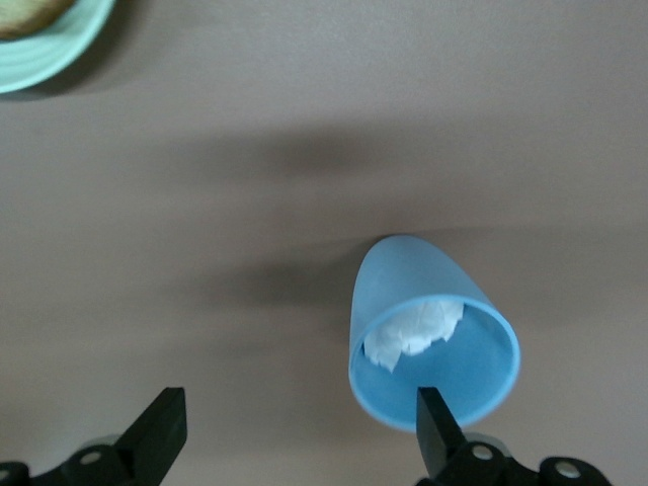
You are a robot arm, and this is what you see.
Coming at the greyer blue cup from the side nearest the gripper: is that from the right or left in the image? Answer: Left
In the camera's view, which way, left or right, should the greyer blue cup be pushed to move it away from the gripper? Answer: Right
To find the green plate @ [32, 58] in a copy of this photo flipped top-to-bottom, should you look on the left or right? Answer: Left
